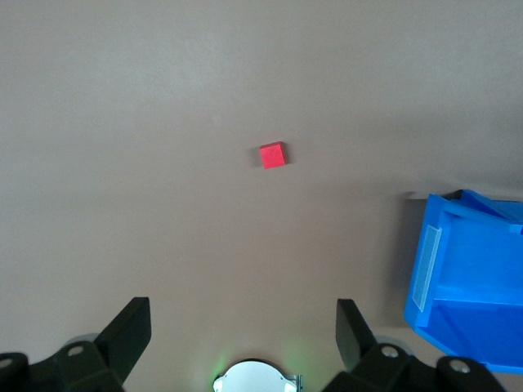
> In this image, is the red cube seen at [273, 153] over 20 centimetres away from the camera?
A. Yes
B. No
A.
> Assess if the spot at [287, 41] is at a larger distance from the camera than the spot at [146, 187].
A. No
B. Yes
A.
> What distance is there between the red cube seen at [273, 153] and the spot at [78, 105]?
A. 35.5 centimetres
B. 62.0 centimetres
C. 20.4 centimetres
A.
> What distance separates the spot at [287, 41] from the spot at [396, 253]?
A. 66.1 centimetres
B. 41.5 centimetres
B.
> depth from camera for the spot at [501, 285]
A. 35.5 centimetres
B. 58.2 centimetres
B.
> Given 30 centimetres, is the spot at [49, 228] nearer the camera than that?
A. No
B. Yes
A.
